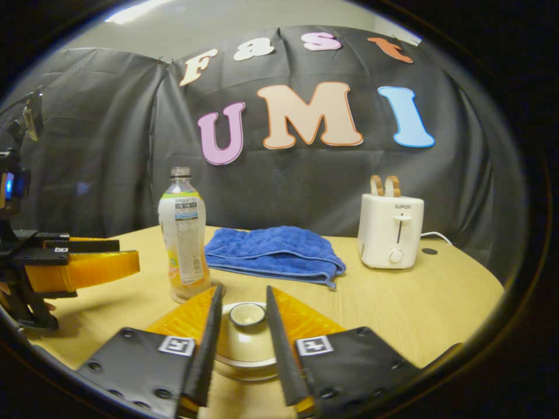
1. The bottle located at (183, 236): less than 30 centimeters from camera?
Yes.
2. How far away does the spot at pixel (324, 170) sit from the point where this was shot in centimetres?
Approx. 66.8 centimeters.
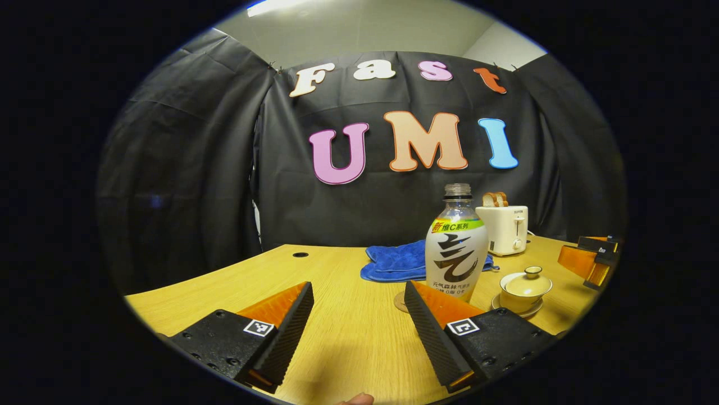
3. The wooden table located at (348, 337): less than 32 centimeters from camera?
Yes.
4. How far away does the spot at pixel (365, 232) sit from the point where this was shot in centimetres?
Approx. 73.8 centimeters.
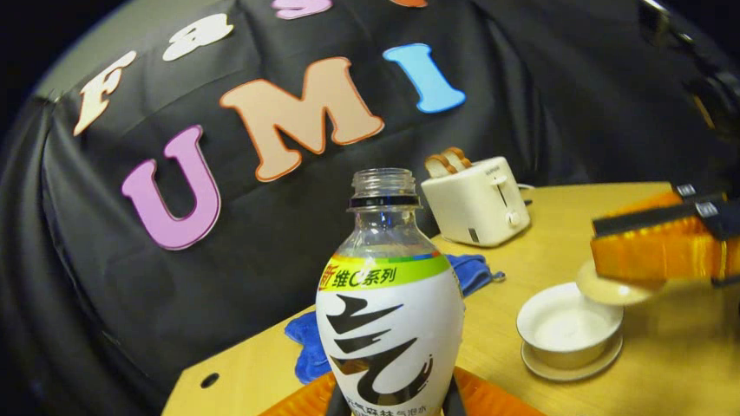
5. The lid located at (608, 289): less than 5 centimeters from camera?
No.
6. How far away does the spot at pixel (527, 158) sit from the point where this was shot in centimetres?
Approx. 84.7 centimeters.
